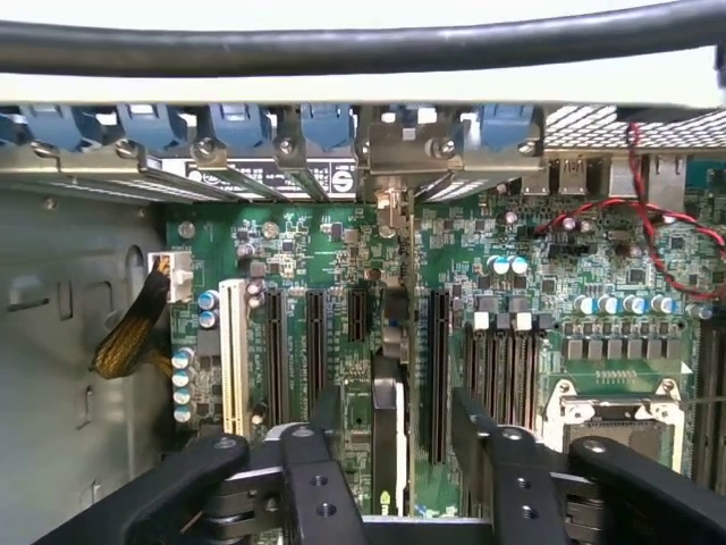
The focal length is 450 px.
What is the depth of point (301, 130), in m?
0.111
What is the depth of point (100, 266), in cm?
17.9
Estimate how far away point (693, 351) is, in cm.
23.2
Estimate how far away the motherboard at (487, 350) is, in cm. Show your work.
Real span ≈ 27.0 cm
Edges: (175, 368), (698, 339)
Apparent span = √((698 − 175)² + (368 − 339)²) = 524 px
Depth = focal length × real span ÷ apparent span = 450 × 27.0 ÷ 524 = 23.2 cm
